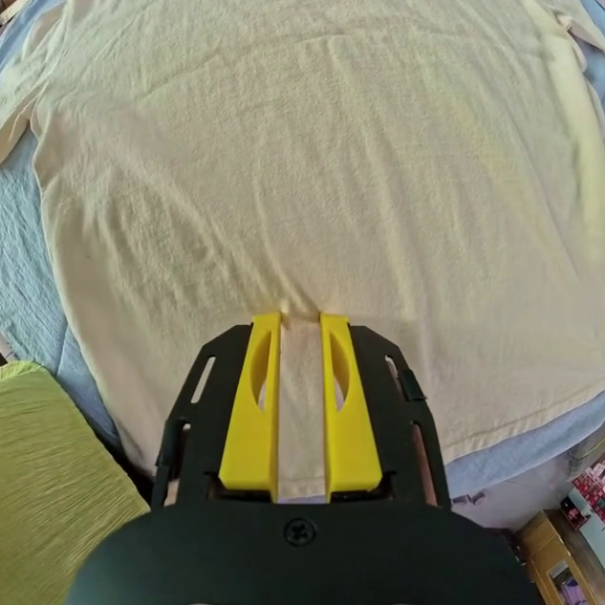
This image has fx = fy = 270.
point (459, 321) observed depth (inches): 7.1
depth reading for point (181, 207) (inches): 6.9
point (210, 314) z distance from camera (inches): 7.5
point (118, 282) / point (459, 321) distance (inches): 10.7
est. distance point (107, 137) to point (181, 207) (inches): 4.0
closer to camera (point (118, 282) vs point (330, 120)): point (330, 120)
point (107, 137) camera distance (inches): 6.4
